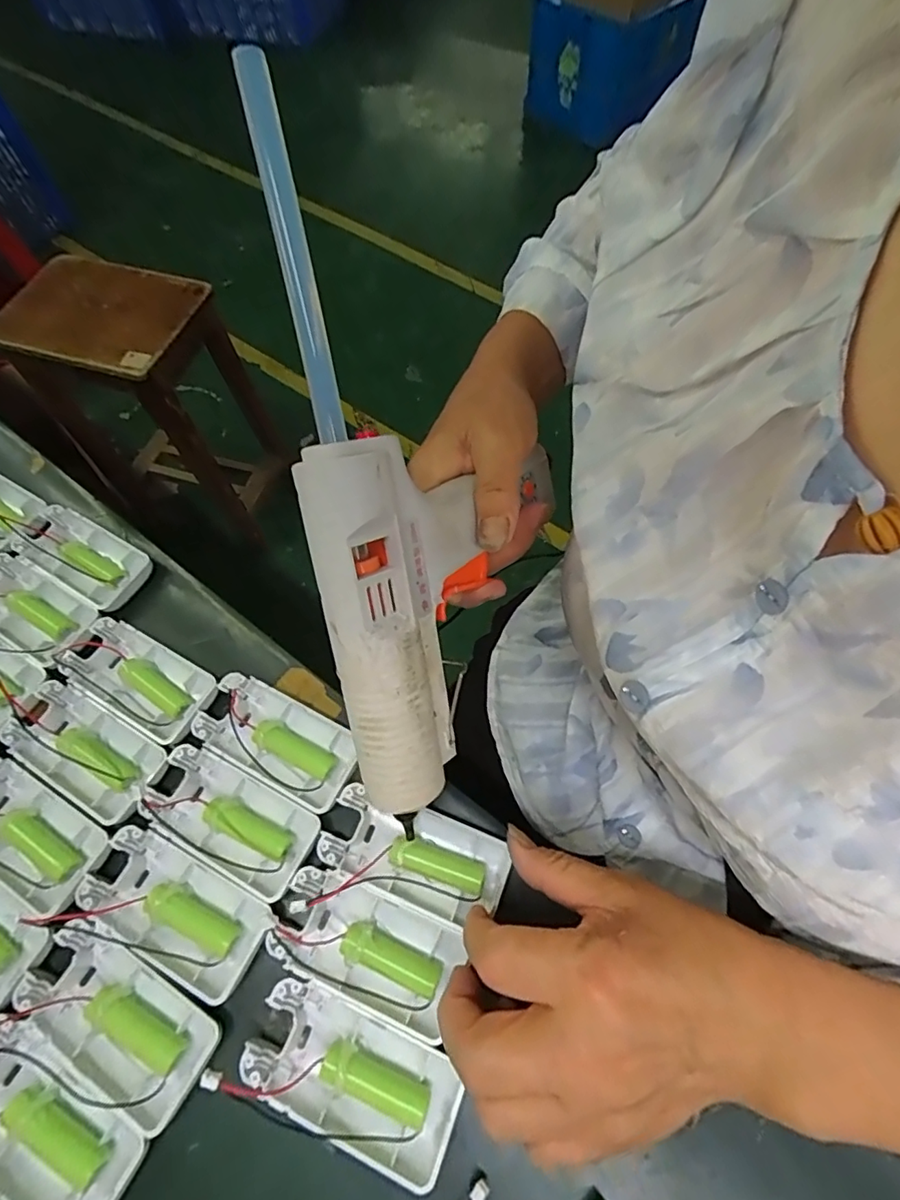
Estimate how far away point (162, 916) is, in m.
0.266
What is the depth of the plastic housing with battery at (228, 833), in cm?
29.3
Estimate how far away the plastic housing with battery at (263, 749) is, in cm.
31.0
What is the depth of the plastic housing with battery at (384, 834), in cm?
28.4
